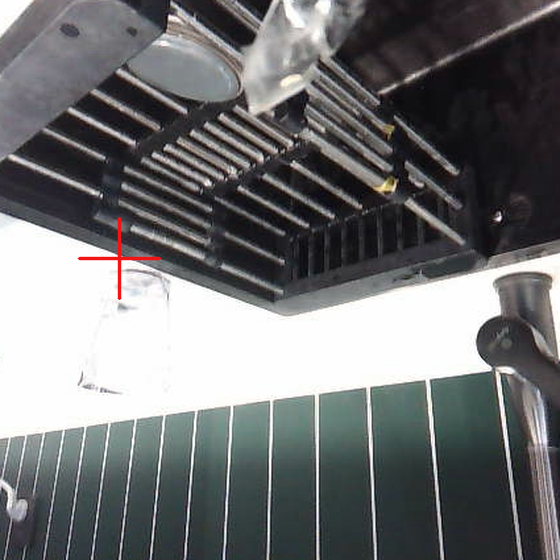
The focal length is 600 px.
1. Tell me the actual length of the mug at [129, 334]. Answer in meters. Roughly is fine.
Along its longest axis, the mug at [129, 334] measures 0.11 m.
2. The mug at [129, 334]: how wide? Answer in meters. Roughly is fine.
For the mug at [129, 334], the width is 0.07 m.
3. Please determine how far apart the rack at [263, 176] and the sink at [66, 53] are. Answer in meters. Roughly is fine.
Between the rack at [263, 176] and the sink at [66, 53], the distance is 0.25 m.
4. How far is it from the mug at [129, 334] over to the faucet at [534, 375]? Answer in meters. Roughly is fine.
In the real scene, the mug at [129, 334] and the faucet at [534, 375] are separated by 0.32 m, point to point.
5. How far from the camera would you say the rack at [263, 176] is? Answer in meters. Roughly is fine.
From where the picture was taken, the rack at [263, 176] is about 0.52 m away.
